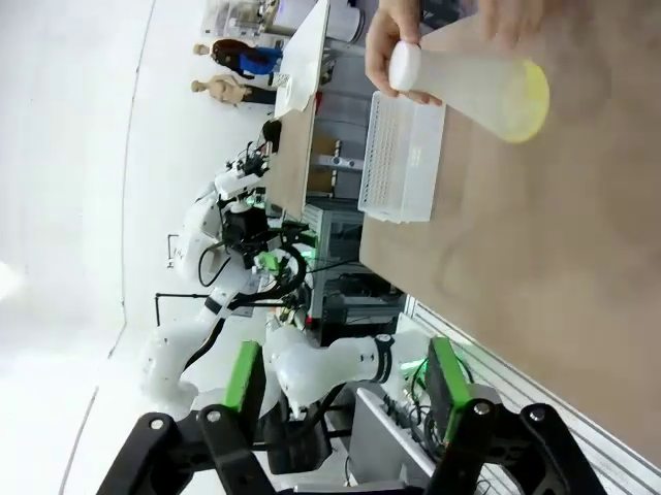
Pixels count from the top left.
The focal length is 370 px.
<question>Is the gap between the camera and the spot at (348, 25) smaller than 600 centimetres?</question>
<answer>yes</answer>
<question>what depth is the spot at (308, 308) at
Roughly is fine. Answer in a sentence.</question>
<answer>The range from the camera to the spot at (308, 308) is 201 centimetres.</answer>
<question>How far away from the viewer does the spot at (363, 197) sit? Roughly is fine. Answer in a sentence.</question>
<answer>In this image, the depth of the spot at (363, 197) is roughly 88 centimetres.</answer>
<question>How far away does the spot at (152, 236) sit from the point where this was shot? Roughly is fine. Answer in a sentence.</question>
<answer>The spot at (152, 236) sits 378 centimetres from the camera.</answer>
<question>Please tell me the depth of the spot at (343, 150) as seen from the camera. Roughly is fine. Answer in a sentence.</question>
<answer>Along the camera's viewing axis, the spot at (343, 150) is 357 centimetres out.</answer>
